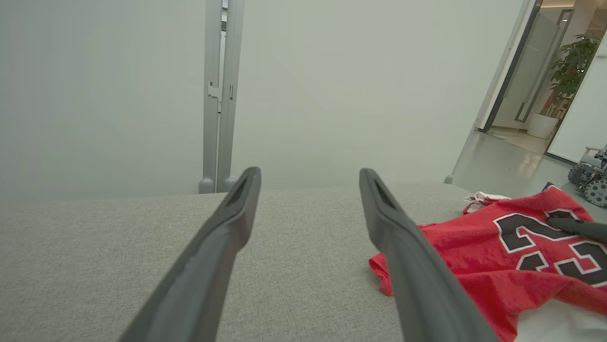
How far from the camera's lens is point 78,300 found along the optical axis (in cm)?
20.9

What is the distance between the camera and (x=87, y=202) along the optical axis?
0.35m

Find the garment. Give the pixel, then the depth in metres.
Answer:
(523, 256), 0.254 metres

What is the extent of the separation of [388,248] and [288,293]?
210 mm

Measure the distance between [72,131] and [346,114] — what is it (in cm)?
70.7

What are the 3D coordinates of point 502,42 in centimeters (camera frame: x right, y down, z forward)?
(74.5, -48.0, 87.6)

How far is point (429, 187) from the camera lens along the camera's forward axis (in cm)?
62.0

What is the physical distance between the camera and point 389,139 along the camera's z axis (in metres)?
0.88

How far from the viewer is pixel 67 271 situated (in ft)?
0.76

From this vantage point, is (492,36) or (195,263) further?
(492,36)

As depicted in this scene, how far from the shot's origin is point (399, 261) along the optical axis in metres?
0.07

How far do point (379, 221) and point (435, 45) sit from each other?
0.91 metres

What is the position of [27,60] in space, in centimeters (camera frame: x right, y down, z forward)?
(-55.4, -22.0, 44.8)

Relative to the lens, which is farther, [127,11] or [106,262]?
[127,11]

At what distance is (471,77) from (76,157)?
125.1 centimetres

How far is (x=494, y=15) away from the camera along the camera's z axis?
2.663ft

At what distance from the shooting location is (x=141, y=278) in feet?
0.79

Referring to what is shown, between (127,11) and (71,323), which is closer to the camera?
(71,323)
